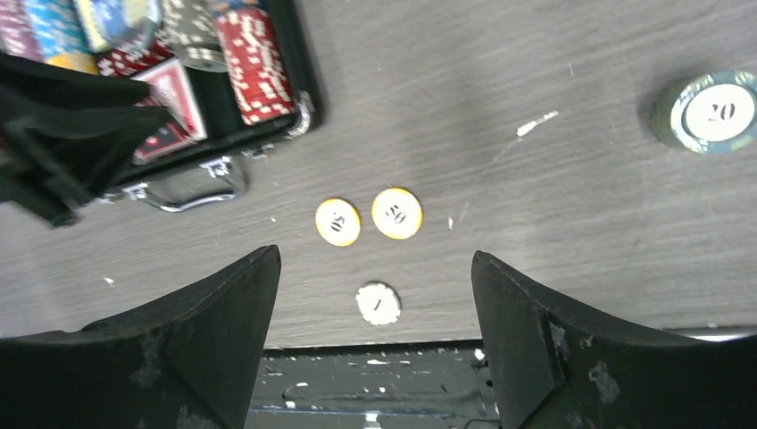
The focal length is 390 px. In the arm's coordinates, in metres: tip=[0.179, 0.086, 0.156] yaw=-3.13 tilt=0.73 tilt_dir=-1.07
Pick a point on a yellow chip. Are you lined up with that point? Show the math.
Yellow chip: at (395, 212)
Spot straight below the gripper: (455, 192)
Error right in the image ≈ -0.045 m
Error up in the image ≈ -0.018 m
Image right, in the arm's axes = (cos(yaw), sin(yaw)) = (cos(-3.13), sin(-3.13)) = (-1.000, -0.012)
Image up, in the arm's axes = (-sin(yaw), cos(yaw)) = (0.012, -1.000)
Move = error right × image right + error up × image up = -0.045 × (-1.000, -0.012) + (-0.018) × (0.012, -1.000) = (0.045, 0.019) m
Target = tip + move = (0.179, 0.086) + (0.045, 0.019) = (0.224, 0.105) m
Distance to move = √(0.045² + 0.019²) = 0.049 m
Lined up (within 0.02 m)? 0.049 ≥ 0.02, so no
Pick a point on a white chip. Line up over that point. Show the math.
White chip: at (379, 306)
Spot straight below the gripper: (455, 192)
Error right in the image ≈ -0.059 m
Error up in the image ≈ -0.102 m
Image right, in the arm's axes = (cos(yaw), sin(yaw)) = (cos(-3.13), sin(-3.13)) = (-1.000, -0.012)
Image up, in the arm's axes = (-sin(yaw), cos(yaw)) = (0.012, -1.000)
Move = error right × image right + error up × image up = -0.059 × (-1.000, -0.012) + (-0.102) × (0.012, -1.000) = (0.058, 0.103) m
Target = tip + move = (0.179, 0.086) + (0.058, 0.103) = (0.237, 0.189) m
Distance to move = √(0.058² + 0.103²) = 0.118 m
Lined up before moving (within 0.02 m)? 0.118 ≥ 0.02, so no
